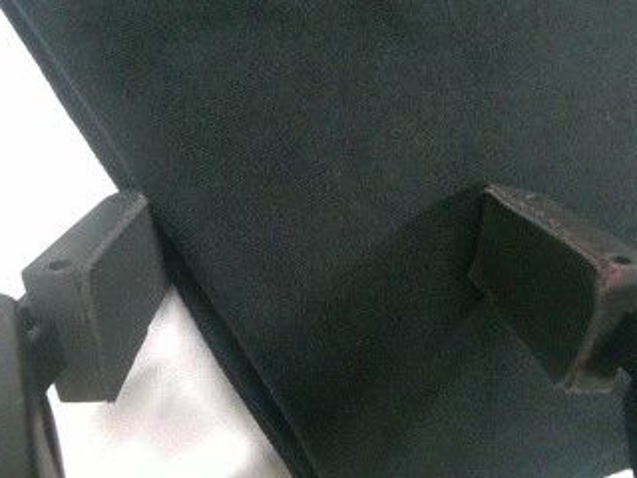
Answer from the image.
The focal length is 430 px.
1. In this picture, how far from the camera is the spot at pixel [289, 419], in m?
0.097m
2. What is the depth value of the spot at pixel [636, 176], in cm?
11.2cm
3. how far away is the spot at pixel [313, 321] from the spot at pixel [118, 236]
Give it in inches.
1.8in
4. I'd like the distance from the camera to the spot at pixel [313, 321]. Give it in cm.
9.8cm
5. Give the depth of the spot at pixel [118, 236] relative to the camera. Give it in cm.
7.4cm
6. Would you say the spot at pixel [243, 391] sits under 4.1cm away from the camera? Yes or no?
no
